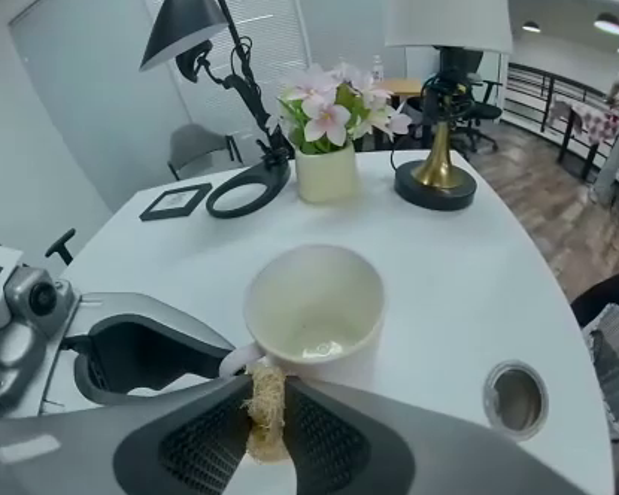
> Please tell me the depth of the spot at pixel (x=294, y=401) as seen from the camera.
8.9 cm
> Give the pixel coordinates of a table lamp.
(x=442, y=176)
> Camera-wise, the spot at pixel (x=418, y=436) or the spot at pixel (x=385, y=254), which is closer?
the spot at pixel (x=418, y=436)
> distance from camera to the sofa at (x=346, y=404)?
I can't answer that: there isn't a sofa in the photo.
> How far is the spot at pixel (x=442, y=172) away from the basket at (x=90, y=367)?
I can't tell, because I don't see any basket.
